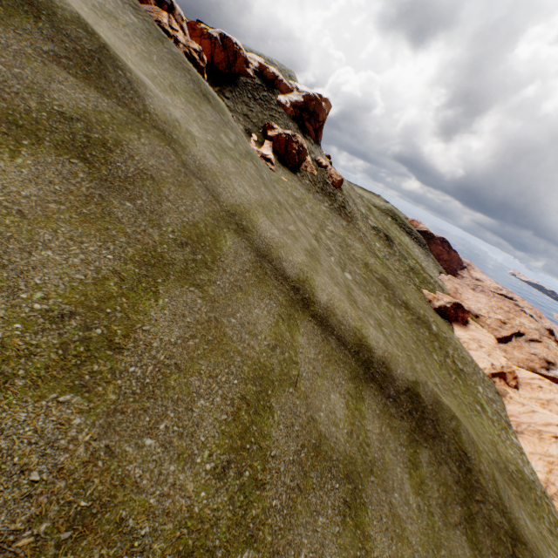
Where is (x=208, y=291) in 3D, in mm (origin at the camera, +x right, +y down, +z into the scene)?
(-1607, 289, 6387)

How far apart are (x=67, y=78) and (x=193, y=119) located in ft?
21.1

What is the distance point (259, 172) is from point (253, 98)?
24020mm

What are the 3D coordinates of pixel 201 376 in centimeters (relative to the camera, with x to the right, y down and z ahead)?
(-138, 174, 498)

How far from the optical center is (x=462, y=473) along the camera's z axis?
35.6 ft

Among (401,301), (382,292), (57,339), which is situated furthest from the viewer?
(401,301)

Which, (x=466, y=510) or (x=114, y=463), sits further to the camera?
(x=466, y=510)

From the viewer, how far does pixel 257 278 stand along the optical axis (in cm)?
812

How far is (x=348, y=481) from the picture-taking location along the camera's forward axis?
20.9 ft

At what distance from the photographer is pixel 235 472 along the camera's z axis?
4.55 meters

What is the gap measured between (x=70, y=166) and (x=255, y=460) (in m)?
6.44

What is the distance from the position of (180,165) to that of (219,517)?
803 cm

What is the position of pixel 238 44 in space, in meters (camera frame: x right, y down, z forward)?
(-4.92, -28.50, 33.84)

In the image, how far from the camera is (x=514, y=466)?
20.2m

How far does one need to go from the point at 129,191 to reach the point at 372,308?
61.1 ft

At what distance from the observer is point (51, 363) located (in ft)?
11.4

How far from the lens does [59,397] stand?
3.34 m

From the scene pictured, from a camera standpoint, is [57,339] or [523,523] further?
[523,523]

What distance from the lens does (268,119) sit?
34875 mm

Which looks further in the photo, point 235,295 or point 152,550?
point 235,295

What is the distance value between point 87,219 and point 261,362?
14.7 ft

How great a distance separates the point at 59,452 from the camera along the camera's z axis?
3.04 meters

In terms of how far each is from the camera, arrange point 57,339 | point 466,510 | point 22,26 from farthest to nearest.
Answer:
point 466,510
point 22,26
point 57,339
